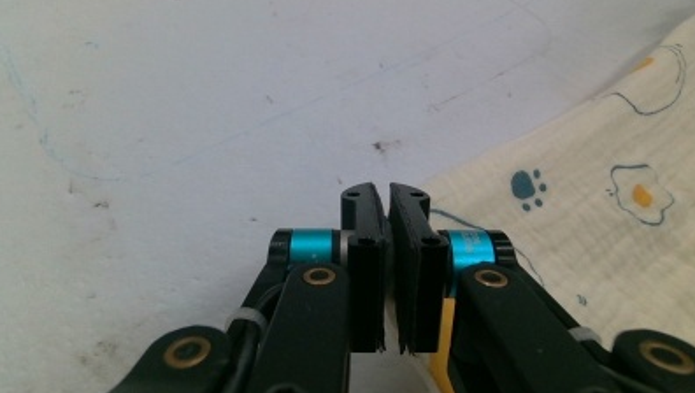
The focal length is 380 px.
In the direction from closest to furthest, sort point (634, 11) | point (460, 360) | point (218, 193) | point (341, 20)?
point (460, 360) → point (218, 193) → point (341, 20) → point (634, 11)

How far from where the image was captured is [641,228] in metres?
0.164

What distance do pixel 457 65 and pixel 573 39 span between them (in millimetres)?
94

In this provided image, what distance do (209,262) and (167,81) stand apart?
99mm

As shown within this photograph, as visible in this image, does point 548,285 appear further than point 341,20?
No

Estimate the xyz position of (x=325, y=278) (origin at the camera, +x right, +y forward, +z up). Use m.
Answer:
(-0.004, 0.073, -0.016)

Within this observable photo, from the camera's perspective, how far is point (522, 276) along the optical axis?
0.247 ft

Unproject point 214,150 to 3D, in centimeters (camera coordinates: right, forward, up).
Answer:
(-5.7, 16.3, 2.0)

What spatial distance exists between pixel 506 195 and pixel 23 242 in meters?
0.184

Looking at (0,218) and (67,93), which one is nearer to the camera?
(0,218)

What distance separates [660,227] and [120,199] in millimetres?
225

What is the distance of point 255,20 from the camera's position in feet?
0.713

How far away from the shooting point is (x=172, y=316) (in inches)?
4.85

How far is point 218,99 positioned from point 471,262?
14.5 centimetres

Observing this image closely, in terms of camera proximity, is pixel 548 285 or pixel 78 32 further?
pixel 78 32

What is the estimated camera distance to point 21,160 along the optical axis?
5.84 inches

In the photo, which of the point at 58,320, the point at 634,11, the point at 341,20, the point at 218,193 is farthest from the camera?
the point at 634,11

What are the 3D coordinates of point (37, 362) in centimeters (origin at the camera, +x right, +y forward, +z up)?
(-9.2, 11.2, -4.9)

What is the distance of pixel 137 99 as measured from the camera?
173mm

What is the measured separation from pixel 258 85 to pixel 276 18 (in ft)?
0.192

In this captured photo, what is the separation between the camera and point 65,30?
7.60 inches

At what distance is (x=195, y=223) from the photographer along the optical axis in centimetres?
14.2

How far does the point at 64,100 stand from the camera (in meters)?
0.167
